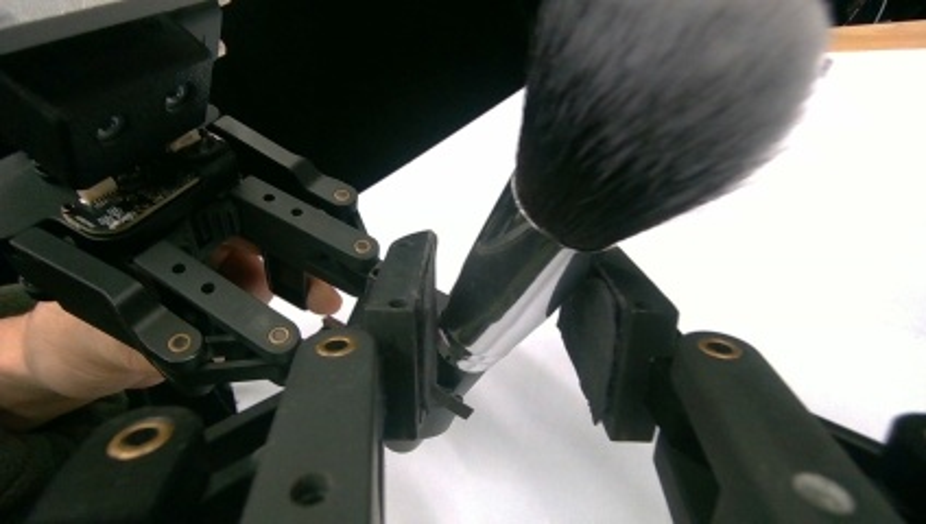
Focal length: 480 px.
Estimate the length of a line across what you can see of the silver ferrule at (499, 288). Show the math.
Physical size ≈ 2.0 cm
Edge pixels: (466, 262), (541, 322)
Size in pixels = √((541 − 466)² + (322 − 262)²) = 96 px
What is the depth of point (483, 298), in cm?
9.7
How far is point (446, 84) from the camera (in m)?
1.105
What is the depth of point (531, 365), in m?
0.237
